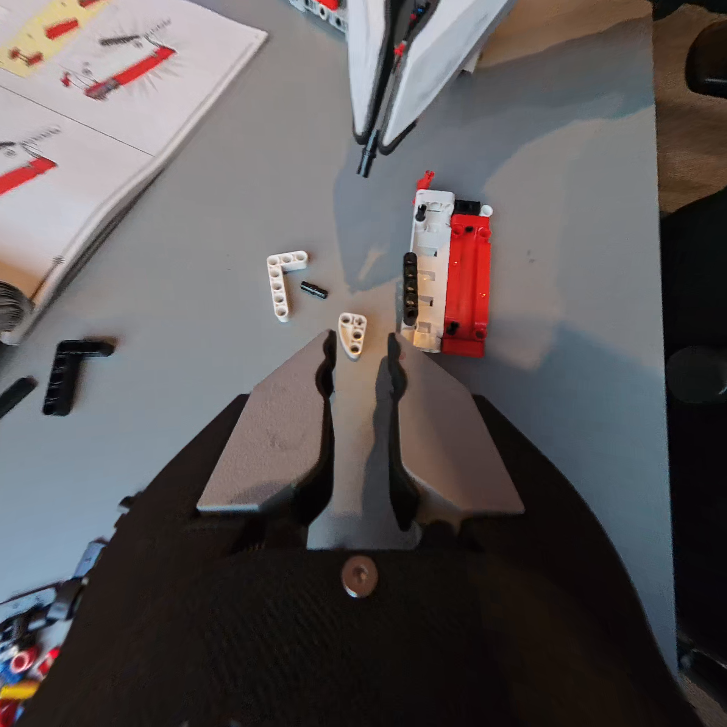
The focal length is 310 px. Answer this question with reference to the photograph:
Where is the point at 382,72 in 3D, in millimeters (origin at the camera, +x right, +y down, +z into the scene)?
(6, -99, 104)

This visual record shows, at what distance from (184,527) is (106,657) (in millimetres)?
20

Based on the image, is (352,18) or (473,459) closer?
(473,459)

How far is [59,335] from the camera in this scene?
0.553 ft

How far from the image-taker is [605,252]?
0.20 m

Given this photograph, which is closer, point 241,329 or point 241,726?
point 241,726

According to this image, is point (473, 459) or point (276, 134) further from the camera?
point (276, 134)

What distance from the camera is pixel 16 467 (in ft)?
0.50

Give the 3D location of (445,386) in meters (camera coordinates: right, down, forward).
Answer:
(0.026, 0.007, 0.098)

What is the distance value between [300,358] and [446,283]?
0.350 feet

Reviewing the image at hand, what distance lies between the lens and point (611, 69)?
0.23 m

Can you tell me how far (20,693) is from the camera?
0.13m

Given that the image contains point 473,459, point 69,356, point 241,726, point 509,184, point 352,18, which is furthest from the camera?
point 509,184

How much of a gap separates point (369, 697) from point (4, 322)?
0.23 metres

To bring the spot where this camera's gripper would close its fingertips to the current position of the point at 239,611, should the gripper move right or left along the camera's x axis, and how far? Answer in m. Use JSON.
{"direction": "left", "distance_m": 0.018}

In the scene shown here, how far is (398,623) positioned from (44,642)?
0.19m

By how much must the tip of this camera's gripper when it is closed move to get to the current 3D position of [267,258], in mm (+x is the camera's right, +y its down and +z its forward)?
(-56, -46, 25)

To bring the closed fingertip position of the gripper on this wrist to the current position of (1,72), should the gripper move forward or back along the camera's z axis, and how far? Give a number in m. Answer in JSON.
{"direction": "forward", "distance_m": 0.055}

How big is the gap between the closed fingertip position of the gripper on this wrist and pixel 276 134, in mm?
162

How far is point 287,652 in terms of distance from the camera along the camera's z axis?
42 mm

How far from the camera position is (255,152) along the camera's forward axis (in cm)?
20.4

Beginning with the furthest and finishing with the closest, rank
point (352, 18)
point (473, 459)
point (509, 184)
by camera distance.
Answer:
point (509, 184) > point (352, 18) > point (473, 459)

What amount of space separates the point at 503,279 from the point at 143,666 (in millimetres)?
209

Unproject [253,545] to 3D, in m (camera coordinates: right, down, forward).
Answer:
(-0.023, 0.037, 0.063)

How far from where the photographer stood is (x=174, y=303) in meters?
0.18

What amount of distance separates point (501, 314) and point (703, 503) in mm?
142

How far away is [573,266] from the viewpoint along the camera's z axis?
19.1 centimetres
